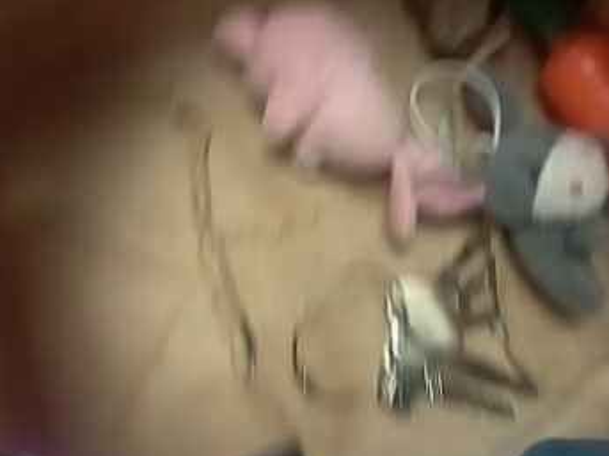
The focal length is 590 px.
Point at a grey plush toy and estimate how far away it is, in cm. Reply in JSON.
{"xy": [547, 174], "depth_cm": 18.9}
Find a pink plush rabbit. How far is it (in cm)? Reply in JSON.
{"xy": [306, 59], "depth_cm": 19.2}
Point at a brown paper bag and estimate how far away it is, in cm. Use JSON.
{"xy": [70, 316], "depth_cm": 20.6}
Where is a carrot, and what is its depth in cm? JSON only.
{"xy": [593, 89], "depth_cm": 20.5}
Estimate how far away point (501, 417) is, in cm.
22.0
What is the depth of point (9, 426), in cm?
20.0
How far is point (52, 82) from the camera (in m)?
0.211
